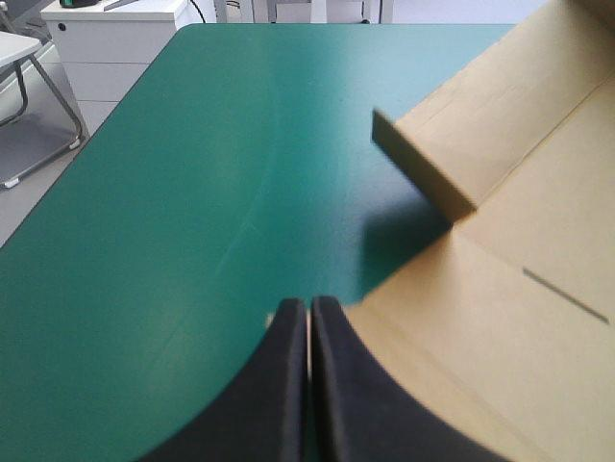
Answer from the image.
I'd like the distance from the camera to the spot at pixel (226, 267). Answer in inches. The camera is 13.7 inches from the spot at pixel (226, 267).
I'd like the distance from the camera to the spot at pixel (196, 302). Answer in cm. The camera is 32.6 centimetres from the spot at pixel (196, 302).
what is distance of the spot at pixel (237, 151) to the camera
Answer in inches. Roughly 18.2 inches.
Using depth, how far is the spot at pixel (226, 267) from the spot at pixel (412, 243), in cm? Around 14.1 centimetres, point to point.
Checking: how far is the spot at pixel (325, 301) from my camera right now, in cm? About 11.3 centimetres.
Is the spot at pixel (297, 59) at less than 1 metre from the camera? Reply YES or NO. YES
